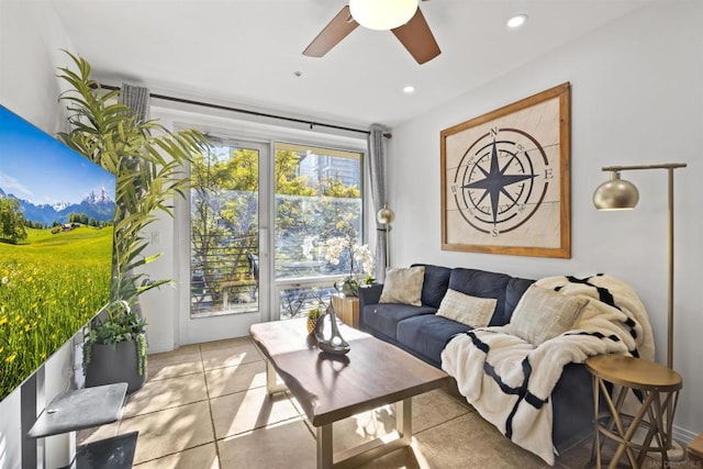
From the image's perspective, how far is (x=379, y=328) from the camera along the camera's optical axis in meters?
3.18

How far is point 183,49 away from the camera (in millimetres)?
2551

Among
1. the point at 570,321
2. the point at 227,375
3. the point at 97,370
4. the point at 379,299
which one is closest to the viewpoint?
the point at 570,321

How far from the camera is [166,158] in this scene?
3.38m

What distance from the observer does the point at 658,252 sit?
6.66ft

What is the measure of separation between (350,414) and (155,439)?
1.35m

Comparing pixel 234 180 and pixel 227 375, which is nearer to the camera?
pixel 227 375

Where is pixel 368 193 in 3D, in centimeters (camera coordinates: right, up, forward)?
(24, 58, 473)

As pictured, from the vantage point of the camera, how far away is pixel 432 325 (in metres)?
2.66

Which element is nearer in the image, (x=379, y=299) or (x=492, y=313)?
(x=492, y=313)

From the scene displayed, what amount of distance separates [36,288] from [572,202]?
304 cm

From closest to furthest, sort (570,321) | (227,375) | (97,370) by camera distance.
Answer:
(570,321), (97,370), (227,375)

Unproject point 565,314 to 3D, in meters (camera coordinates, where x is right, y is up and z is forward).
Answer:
(1.28, -0.48, 1.99)

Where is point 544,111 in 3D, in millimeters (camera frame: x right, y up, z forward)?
(1536, 980, 2648)

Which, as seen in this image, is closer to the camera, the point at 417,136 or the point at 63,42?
the point at 63,42

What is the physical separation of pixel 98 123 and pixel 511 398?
121 inches

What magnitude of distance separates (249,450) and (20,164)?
1713mm

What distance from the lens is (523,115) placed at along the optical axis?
280 centimetres

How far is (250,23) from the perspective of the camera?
2.24 meters

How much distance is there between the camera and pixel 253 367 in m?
2.98

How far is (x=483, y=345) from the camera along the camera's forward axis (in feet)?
6.82

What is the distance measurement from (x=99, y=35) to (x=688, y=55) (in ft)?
12.4

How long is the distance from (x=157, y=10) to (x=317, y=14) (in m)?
1.01
